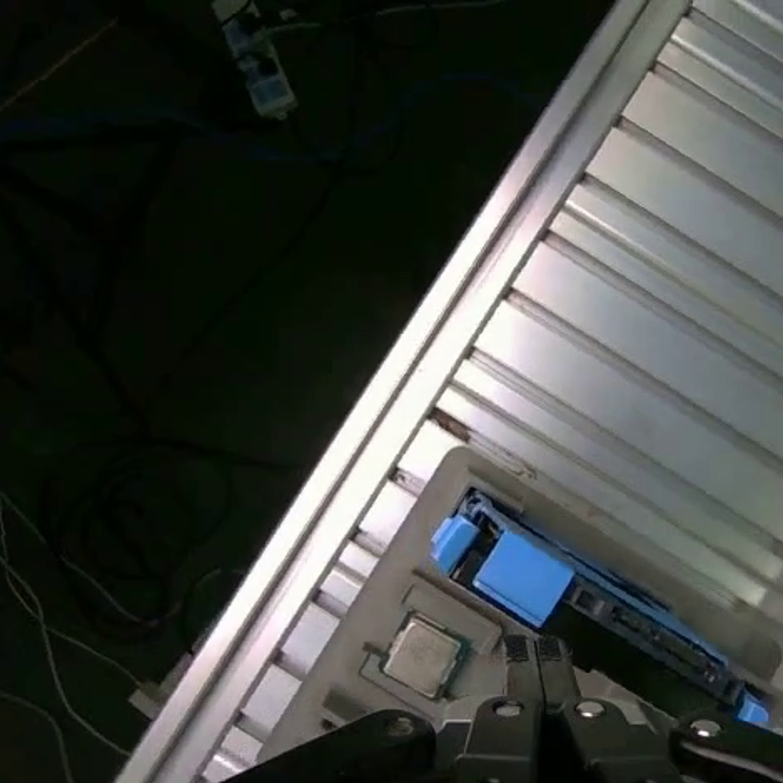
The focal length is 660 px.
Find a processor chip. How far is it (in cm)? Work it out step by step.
Location: (423, 655)
Opposite edges: (395, 640), (451, 672)
Apparent size = √((451 - 395)² + (672 - 640)²) = 64 px
Actual size ≈ 3.4 cm
Depth = focal length × actual size / apparent size = 660 × 3.4 / 64 = 35.1 cm
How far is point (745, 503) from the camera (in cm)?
37.2
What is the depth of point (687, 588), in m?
0.365
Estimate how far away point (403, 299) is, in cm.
120.7
